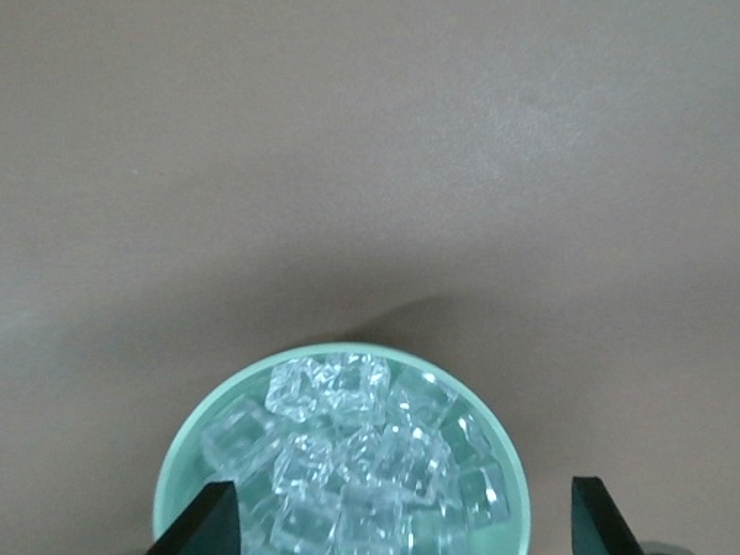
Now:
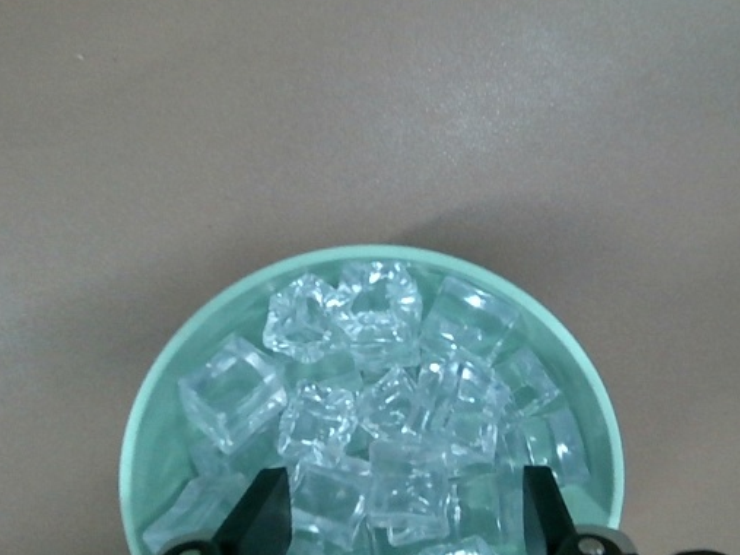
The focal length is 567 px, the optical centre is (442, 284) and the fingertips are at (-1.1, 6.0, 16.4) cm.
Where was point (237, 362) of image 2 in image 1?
[244, 416]
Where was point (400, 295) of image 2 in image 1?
[370, 374]
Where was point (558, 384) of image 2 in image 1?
[490, 445]
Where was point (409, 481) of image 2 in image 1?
[370, 516]
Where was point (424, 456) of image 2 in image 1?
[382, 497]
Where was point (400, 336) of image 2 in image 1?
[368, 406]
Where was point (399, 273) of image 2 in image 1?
[370, 359]
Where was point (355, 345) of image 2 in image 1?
[335, 410]
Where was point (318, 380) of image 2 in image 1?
[306, 432]
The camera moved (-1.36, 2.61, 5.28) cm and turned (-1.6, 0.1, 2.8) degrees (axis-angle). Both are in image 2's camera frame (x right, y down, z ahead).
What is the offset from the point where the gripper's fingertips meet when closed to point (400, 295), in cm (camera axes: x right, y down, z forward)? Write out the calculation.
Match in image 1: (370, 374)
Lens distortion: small
Without the rotation = (370, 374) rotated by (1.6, -0.1, -2.8) degrees = (373, 361)
Parallax in y = 361 - 295 = 66 px
Pixels from centre = 361 - 284 = 77 px
Depth = (focal length * move down - pixels from centre * move ahead) / parallax = (567 * 2.61 - 77 * 5.28) / 66 = (1479.87 - 406.56) / 66 = 1073.31 / 66 = 16.3 cm
Right of the camera = (x - centre x) * depth / focal length = (400 - 442) * 16.3 / 567 = -1.2 cm
Down from the camera = (y - centre y) * depth / focal length = (295 - 284) * 16.3 / 567 = 0.3 cm
From the fingertips = (right, down, depth) - fingertips = (-1.2, 0.3, 16.3) - (-1.1, 6.0, 16.4) = (-0.1, -5.7, -0.1) cm
Would the fingertips close on that exact spot? no
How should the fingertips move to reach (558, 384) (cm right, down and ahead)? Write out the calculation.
Match in image 1: (490, 445)
Lens distortion: small
Without the rotation = (490, 445) rotated by (1.6, -0.1, -2.8) degrees = (496, 426)
Parallax in x = 496 - 558 = -62 px
Pixels from centre = 496 - 442 = 54 px
Depth = (focal length * move right - pixels from centre * move ahead) / parallax = (567 * (-1.36) - 54 * 5.28) / (-62) = (-771.12 - 285.12) / (-62) = -1056.24 / (-62) = 17.0 cm
Right of the camera = (x - centre x) * depth / focal length = (558 - 442) * 17.0 / 567 = 3.5 cm
Down from the camera = (y - centre y) * depth / focal length = (384 - 284) * 17.0 / 567 = 3.0 cm
From the fingertips = (right, down, depth) - fingertips = (3.5, 3.0, 17.0) - (-1.1, 6.0, 16.4) = (4.6, -3.0, 0.6) cm
Would the fingertips close on that exact spot? no
